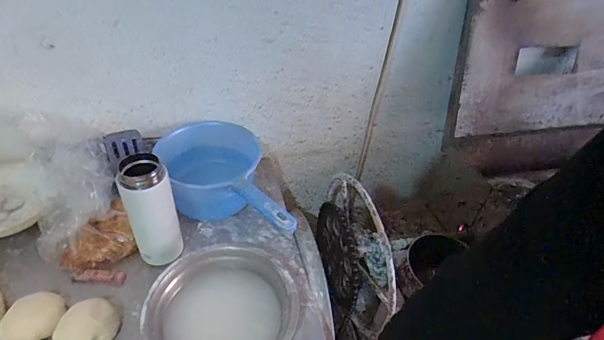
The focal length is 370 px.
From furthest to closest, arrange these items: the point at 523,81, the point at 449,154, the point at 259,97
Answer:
the point at 449,154 > the point at 523,81 > the point at 259,97

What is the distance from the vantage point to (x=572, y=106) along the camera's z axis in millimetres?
841

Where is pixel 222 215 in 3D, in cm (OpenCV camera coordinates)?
(-14.2, 8.1, 65.4)

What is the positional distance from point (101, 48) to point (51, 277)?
0.360 metres

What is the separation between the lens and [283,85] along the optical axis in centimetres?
70.6

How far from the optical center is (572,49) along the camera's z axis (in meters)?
0.807

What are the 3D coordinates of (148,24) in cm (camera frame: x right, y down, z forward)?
(-24.4, -23.2, 58.1)

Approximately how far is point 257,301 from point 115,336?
0.192 m

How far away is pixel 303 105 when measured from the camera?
0.752 meters

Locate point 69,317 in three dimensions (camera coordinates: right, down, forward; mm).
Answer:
(-291, 185, 458)

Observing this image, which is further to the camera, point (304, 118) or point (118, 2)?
point (304, 118)

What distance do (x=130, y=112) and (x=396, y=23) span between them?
499mm

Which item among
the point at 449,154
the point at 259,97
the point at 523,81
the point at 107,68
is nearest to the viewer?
the point at 107,68

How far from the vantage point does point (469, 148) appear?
0.838 m

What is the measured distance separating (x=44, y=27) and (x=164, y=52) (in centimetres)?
16.8

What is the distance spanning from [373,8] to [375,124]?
0.302 meters

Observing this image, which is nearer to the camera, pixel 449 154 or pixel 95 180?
pixel 95 180

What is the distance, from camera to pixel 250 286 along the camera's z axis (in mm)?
534

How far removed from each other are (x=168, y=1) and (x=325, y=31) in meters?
0.262

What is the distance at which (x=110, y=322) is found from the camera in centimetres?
49.1

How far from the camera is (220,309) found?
50.0 cm

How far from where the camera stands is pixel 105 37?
578mm

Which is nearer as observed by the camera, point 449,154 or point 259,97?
point 259,97
